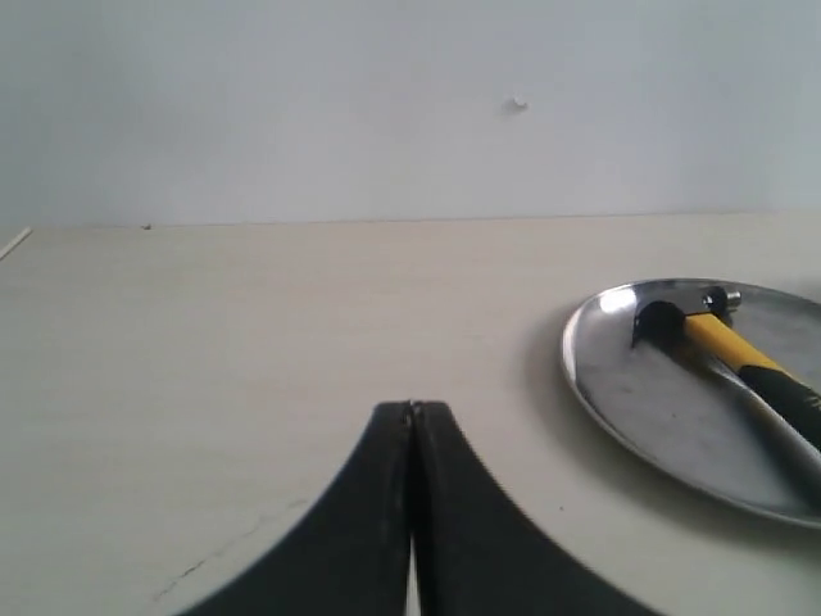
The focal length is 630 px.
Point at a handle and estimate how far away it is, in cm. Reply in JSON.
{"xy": [790, 398], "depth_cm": 39.1}
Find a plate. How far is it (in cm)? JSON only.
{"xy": [671, 404], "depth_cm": 42.6}
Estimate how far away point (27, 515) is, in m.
0.353
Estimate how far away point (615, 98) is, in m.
0.640
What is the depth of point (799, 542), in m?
0.332
